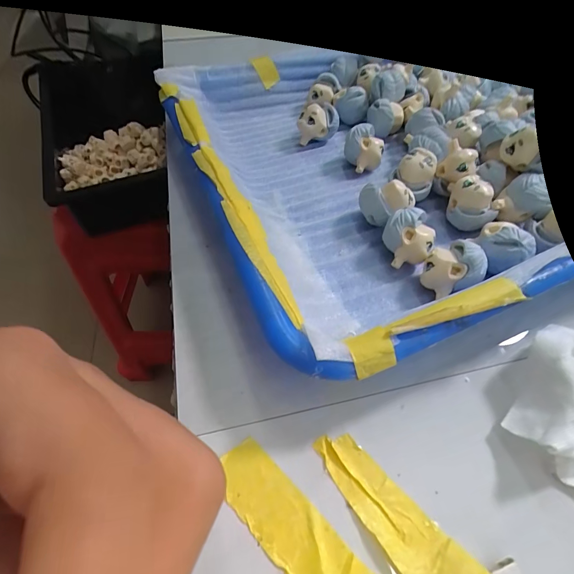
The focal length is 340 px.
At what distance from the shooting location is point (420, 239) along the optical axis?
16.2cm

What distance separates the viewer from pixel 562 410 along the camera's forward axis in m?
0.12

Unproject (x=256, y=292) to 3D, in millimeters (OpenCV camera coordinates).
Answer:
(-12, 2, 139)

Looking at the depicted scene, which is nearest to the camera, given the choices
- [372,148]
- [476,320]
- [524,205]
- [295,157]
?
[476,320]

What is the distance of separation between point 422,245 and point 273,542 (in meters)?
0.13

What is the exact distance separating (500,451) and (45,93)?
912mm

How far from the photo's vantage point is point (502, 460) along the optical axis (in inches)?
4.93

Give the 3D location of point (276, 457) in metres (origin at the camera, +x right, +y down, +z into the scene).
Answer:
(-0.004, 0.063, 0.126)

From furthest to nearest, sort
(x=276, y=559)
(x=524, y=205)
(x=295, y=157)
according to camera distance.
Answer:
1. (x=295, y=157)
2. (x=524, y=205)
3. (x=276, y=559)

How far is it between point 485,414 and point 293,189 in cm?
15.2

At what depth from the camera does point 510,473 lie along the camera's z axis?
0.403 feet

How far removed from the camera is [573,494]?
0.388 ft

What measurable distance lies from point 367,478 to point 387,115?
0.701ft

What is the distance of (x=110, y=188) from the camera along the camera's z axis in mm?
495

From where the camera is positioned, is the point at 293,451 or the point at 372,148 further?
the point at 372,148

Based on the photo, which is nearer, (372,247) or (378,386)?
(378,386)

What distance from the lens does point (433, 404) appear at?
0.453 ft

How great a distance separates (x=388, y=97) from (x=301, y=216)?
0.375 feet

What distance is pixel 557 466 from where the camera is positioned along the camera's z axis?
4.77 inches

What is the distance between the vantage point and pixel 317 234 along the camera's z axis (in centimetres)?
18.9

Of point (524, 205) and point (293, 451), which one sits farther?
point (524, 205)

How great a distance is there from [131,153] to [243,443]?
512 millimetres

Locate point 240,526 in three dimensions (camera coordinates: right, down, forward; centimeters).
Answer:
(-1.5, 7.8, 11.3)
